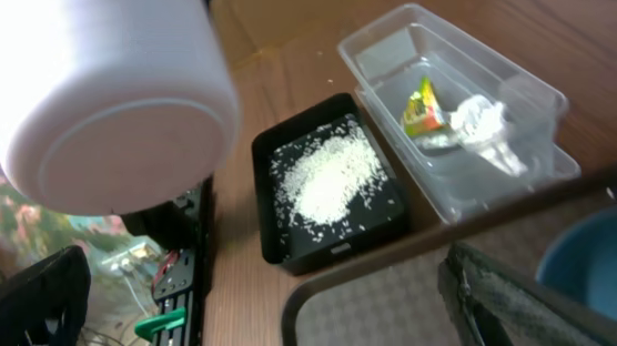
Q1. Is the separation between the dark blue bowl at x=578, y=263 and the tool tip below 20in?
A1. Yep

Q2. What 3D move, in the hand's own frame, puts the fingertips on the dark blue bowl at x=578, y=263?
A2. 9.9in right, 5.2in down, 5.8in forward

